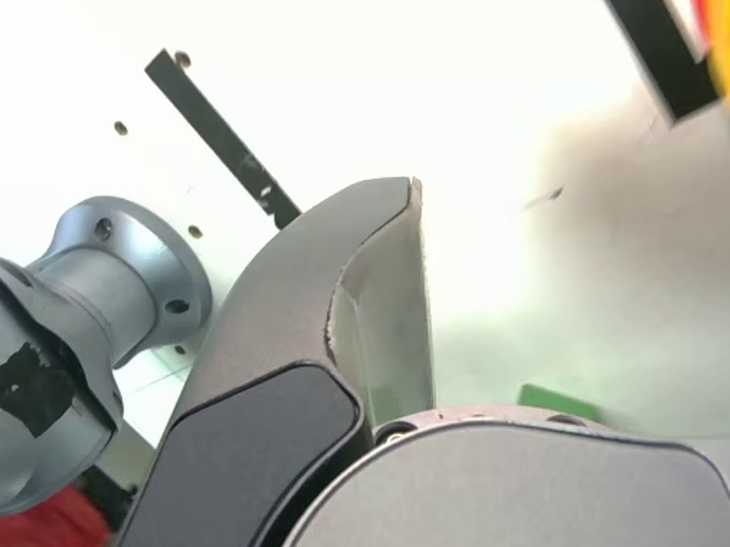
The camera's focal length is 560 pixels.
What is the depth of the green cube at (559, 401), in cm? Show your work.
Physical size ≈ 4.5 cm
Opposite edges: (518, 392), (603, 412)
Size in pixels = √((603 − 518)² + (412 − 392)²) = 87 px
Depth = focal length × physical size ÷ size in pixels = 560 × 4.5 ÷ 87 = 29.0 cm
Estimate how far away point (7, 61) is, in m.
0.298
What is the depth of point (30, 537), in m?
1.369
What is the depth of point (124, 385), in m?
0.435
